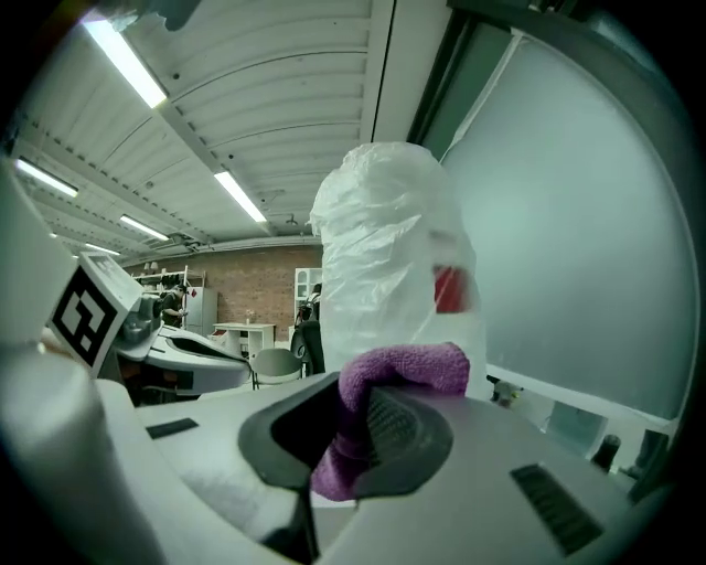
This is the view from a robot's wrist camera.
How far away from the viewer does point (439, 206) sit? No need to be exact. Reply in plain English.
The camera is separated from point (439, 206) by 18 cm.
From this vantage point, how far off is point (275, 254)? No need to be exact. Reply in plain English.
From the viewpoint of this photo, point (275, 254) is 340 cm away.
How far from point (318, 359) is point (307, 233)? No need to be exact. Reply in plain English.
Taking depth into account, point (307, 233) and point (318, 359) are 282 cm apart.
